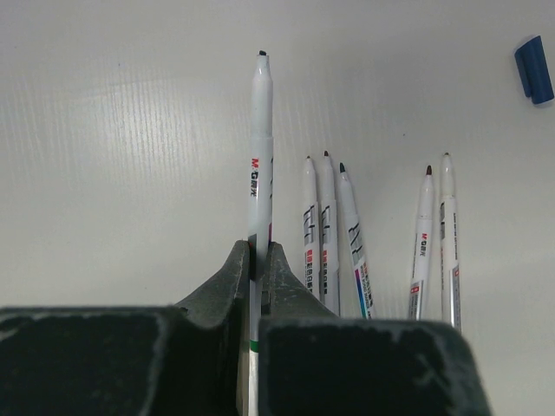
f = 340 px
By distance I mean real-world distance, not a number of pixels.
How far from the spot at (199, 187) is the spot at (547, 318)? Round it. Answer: 25 cm
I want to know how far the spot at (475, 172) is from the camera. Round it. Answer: 23 cm
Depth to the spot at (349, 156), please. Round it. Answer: 23 cm
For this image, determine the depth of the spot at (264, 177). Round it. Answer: 13 cm
